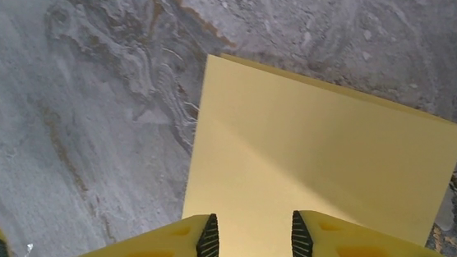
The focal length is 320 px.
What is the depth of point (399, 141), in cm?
9.6
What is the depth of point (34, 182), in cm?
22.9
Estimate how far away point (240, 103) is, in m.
0.125
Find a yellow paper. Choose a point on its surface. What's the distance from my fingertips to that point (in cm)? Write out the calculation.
Where the fingertips would meet: pixel (255, 227), depth ≈ 9.3 cm
Yellow paper: pixel (288, 142), depth ≈ 11.4 cm
Ahead = object depth − fingertip depth = 11.4 − 9.3 = 2.1 cm
Right of the fingertips ≈ 1.2 cm
Down from the fingertips ≈ -2.3 cm
Total distance = √(ahead² + right² + down²) = √(2.1² + 1.2² + (-2.3)²) = 3.3 cm
